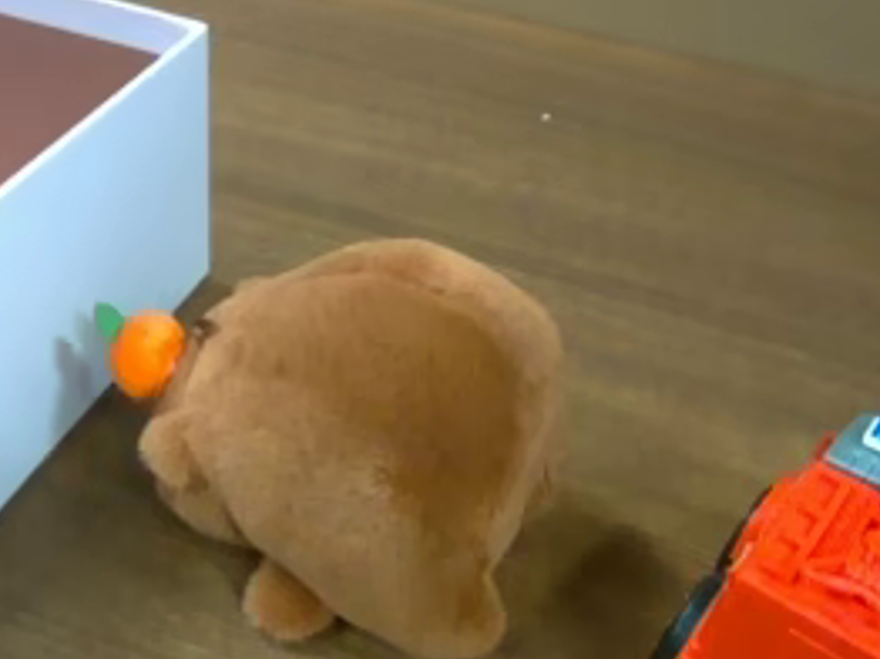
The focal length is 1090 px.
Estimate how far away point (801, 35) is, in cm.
54.6
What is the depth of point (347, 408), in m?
0.236
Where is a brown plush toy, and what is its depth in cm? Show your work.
Location: (347, 435)
Edge pixels: (142, 452), (549, 452)
Apparent span = 549 - 142 = 407 px
Real span ≈ 9.7 cm
Distance from the camera = focal length × real span / apparent span = 1090 × 9.7 / 407 = 26.0 cm
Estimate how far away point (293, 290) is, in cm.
25.0
